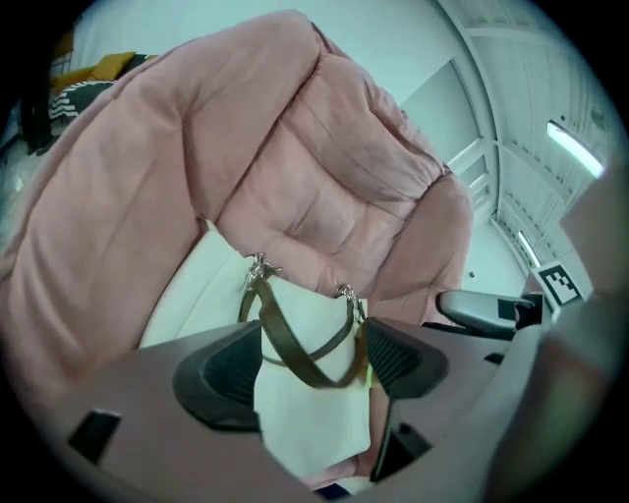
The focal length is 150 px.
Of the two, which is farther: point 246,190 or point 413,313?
point 413,313

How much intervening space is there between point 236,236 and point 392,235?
0.314 meters

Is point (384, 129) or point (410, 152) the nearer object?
point (384, 129)

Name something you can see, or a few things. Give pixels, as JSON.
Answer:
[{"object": "straps", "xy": [290, 344]}]

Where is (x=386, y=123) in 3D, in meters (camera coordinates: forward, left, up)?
(0.199, -0.127, 0.225)

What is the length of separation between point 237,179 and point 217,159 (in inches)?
1.82

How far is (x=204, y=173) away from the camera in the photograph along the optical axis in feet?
0.479

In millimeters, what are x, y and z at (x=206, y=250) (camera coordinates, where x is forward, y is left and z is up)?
(165, 138, 0)

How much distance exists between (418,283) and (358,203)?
0.215 meters

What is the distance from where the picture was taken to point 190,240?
0.547 ft

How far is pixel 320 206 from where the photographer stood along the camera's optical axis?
27.0 cm

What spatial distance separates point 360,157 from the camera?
23.3cm

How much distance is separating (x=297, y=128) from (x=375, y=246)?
0.888 ft

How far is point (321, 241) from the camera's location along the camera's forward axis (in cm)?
29.7

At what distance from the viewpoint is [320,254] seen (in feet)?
1.011

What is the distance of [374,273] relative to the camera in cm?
31.9

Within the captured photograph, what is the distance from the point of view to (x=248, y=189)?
0.689 ft
